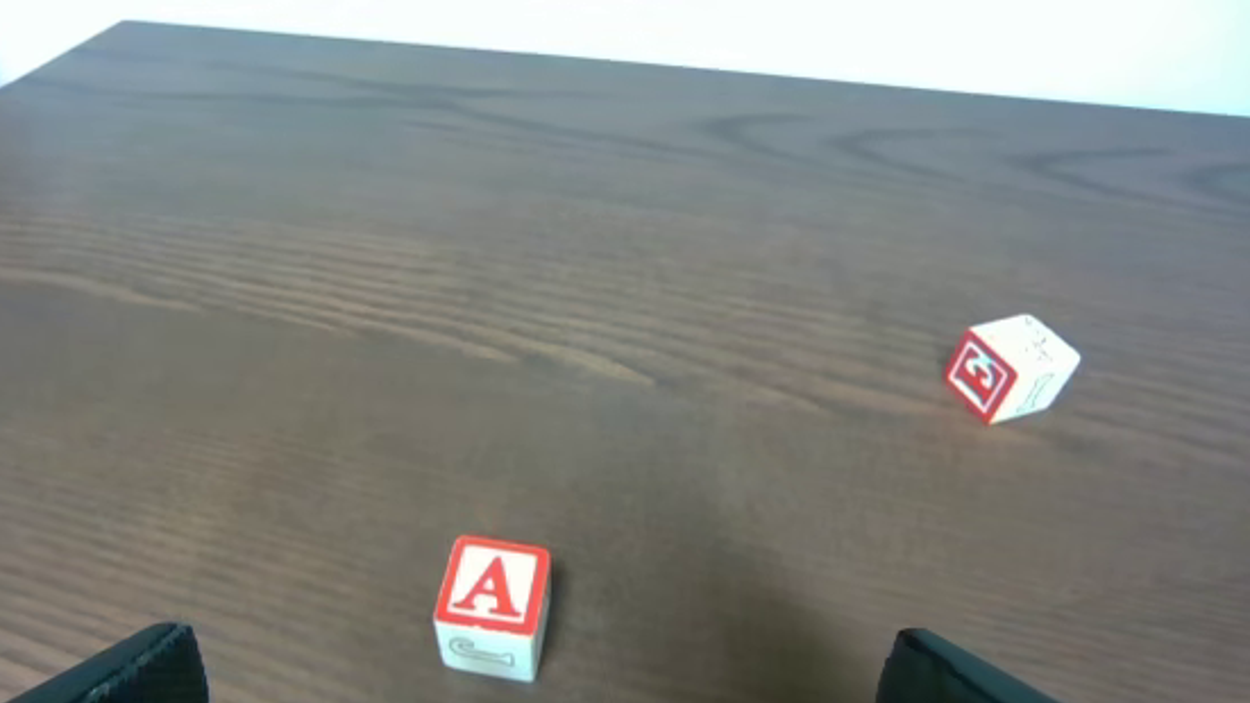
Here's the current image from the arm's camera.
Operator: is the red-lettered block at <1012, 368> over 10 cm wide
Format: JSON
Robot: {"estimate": false}
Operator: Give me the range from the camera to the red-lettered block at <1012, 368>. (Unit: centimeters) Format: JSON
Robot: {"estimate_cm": 28.3}
